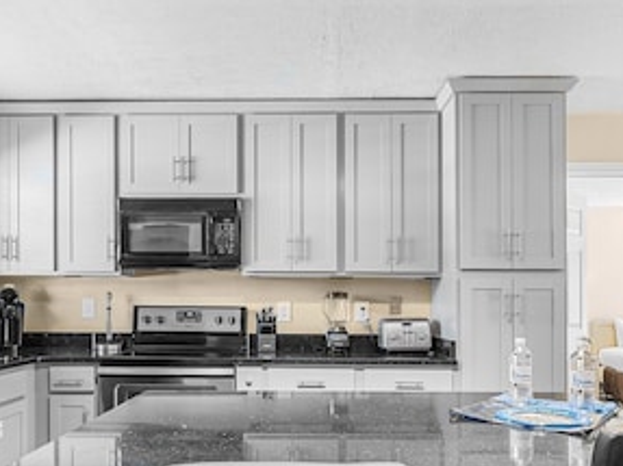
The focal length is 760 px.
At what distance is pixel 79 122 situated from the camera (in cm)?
461

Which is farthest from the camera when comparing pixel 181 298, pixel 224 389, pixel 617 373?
pixel 617 373

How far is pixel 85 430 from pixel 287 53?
8.11 ft

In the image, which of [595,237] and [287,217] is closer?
[287,217]

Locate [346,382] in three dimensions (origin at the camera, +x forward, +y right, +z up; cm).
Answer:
(413, 19, -83)

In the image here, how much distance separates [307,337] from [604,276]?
5688 millimetres

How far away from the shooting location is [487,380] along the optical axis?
165 inches

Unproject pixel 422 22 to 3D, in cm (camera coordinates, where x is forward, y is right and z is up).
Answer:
(342, 47, 90)

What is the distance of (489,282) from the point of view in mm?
4259

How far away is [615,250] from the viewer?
9384 mm

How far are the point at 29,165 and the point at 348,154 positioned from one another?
1.93 m

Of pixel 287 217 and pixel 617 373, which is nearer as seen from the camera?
pixel 287 217

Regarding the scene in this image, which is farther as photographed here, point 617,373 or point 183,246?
point 617,373

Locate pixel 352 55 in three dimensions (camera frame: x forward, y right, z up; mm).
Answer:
(3829, 194, 856)

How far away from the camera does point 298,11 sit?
10.7 feet

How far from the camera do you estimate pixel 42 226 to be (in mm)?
4562

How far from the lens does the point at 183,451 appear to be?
4.98ft

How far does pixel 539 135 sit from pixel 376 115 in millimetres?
938

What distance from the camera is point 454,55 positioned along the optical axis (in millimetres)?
3876

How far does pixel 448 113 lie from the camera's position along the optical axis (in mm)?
4448

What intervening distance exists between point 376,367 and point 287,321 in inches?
35.9

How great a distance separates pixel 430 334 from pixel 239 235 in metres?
1.30

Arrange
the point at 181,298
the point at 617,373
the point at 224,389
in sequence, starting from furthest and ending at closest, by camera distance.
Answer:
the point at 617,373
the point at 181,298
the point at 224,389
